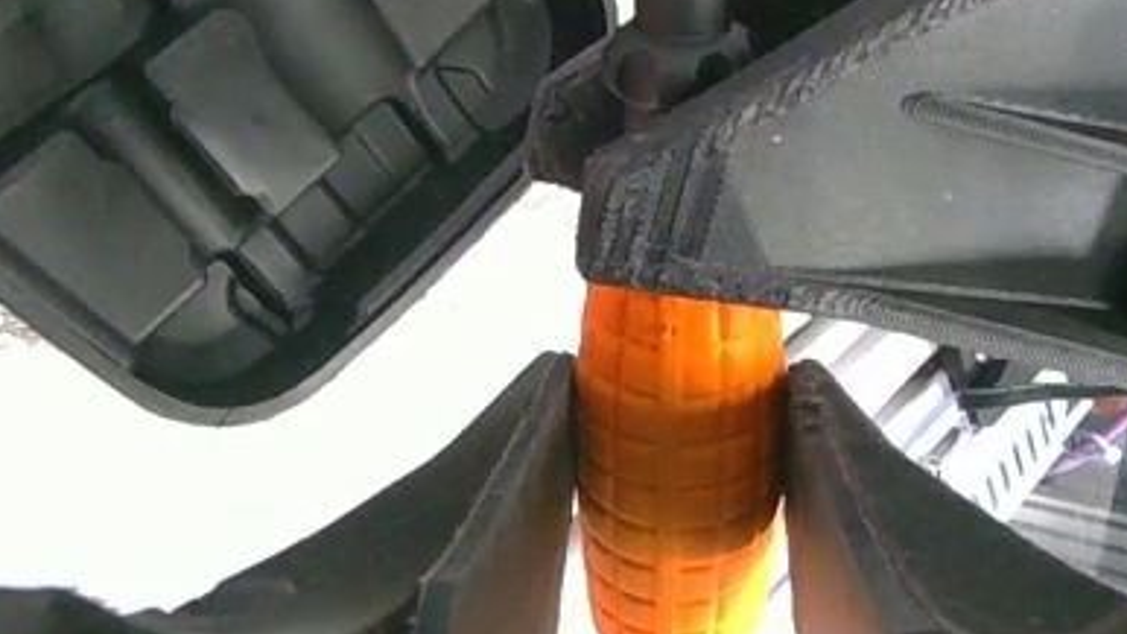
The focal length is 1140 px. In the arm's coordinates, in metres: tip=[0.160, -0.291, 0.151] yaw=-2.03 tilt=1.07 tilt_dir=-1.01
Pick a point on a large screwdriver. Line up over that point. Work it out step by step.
Large screwdriver: at (678, 372)
Where the gripper would land: (272, 309)
Error right in the image ≈ -0.018 m (as if seen from straight overhead; perspective puts the point's pixel right of the landing spot)
Error up in the image ≈ 0.005 m (as if seen from straight overhead; perspective puts the point's pixel below the landing spot)
Image right, in the arm's axes = (cos(yaw), sin(yaw)) = (cos(-2.03), sin(-2.03)) = (-0.443, -0.896)
Image up, in the arm's axes = (-sin(yaw), cos(yaw)) = (0.896, -0.443)
Move = error right × image right + error up × image up = -0.018 × (-0.443, -0.896) + 0.005 × (0.896, -0.443) = (0.012, 0.014) m
Target = tip + move = (0.160, -0.291) + (0.012, 0.014) = (0.172, -0.277) m
Length of the move = √(0.012² + 0.014²) = 0.018 m
Lined up already (within 0.02 m)? 0.018 < 0.02, so yes
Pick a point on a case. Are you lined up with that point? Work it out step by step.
Case: at (106, 16)
Where the gripper would land: (272, 309)
Error right in the image ≈ -0.031 m
Error up in the image ≈ 0.058 m
Image right, in the arm's axes = (cos(yaw), sin(yaw)) = (cos(-2.03), sin(-2.03)) = (-0.443, -0.896)
Image up, in the arm's axes = (-sin(yaw), cos(yaw)) = (0.896, -0.443)
Move = error right × image right + error up × image up = -0.031 × (-0.443, -0.896) + 0.058 × (0.896, -0.443) = (0.066, 0.002) m
Target = tip + move = (0.160, -0.291) + (0.066, 0.002) = (0.226, -0.289) m
Length of the move = √(0.066² + 0.002²) = 0.066 m
Lined up (within 0.02 m)? 0.066 ≥ 0.02, so no
